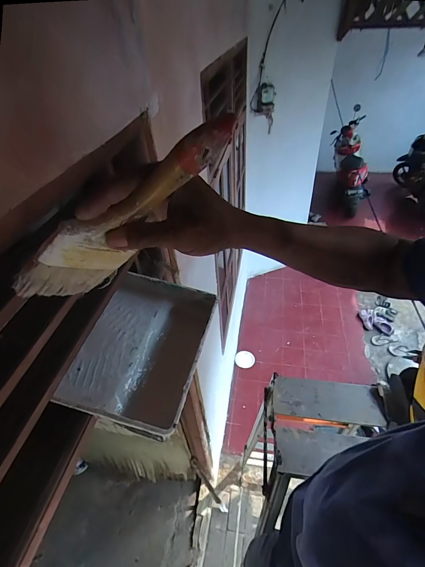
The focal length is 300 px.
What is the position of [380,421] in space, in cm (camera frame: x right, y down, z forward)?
(41.2, 33.9, 73.8)

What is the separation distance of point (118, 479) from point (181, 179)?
7.928 feet

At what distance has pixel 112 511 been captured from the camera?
1.959 metres

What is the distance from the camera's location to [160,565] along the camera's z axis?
1781 millimetres

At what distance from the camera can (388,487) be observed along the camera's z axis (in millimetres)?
258

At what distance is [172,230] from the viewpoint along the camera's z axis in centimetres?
22.7

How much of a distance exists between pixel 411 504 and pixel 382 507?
36 millimetres

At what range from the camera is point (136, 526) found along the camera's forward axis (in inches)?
75.55

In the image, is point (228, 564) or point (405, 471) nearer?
point (405, 471)

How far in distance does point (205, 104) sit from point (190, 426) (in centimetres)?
143.5

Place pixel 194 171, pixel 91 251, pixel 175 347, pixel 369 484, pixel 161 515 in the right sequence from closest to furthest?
pixel 194 171 → pixel 91 251 → pixel 369 484 → pixel 175 347 → pixel 161 515

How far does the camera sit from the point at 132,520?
1.938m

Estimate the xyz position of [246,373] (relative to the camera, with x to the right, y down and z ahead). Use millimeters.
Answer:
(311, 824, 2762)

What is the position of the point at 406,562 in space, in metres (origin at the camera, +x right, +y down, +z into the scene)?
(0.135, 0.194, 0.208)

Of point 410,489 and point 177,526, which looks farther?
point 177,526

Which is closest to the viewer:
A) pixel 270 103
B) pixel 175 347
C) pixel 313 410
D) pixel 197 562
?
pixel 175 347

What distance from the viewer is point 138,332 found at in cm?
57.4

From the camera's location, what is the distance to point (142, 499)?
2009 millimetres

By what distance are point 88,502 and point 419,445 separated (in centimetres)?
235.1

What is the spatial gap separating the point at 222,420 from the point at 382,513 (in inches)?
89.94

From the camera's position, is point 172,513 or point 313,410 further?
point 172,513

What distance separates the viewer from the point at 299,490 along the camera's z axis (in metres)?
0.497

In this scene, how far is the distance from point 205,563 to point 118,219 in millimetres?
2396
